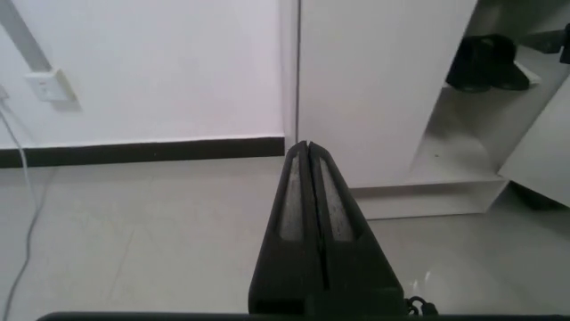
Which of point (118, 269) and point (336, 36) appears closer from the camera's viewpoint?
point (336, 36)

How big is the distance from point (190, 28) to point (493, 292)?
84.4cm

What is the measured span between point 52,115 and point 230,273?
1.953 feet

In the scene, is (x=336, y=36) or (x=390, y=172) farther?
(x=390, y=172)

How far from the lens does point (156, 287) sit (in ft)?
1.963

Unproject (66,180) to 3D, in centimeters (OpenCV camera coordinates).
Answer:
(-59.5, 4.7, 79.1)

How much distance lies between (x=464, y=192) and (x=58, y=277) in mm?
966

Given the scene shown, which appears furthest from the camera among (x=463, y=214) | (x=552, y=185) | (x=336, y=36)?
(x=463, y=214)

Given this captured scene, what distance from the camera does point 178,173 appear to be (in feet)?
2.641

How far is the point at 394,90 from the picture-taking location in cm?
45.8

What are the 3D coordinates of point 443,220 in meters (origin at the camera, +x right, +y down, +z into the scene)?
(0.396, 0.142, 0.718)

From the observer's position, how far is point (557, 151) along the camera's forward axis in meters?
0.534

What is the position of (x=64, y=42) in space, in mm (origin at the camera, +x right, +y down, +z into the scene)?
(-468, -257, 616)

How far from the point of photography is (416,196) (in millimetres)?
734

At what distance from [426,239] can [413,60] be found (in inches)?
17.37

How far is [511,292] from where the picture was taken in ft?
1.968

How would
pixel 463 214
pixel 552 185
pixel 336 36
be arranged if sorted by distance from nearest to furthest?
pixel 336 36 < pixel 552 185 < pixel 463 214

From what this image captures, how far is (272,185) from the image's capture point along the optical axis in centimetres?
77.1

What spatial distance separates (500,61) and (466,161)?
0.223 meters

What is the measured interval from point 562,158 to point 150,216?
0.874 meters

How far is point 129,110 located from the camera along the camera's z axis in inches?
28.80

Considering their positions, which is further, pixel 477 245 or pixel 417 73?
pixel 477 245

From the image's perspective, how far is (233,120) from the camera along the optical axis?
0.773 meters
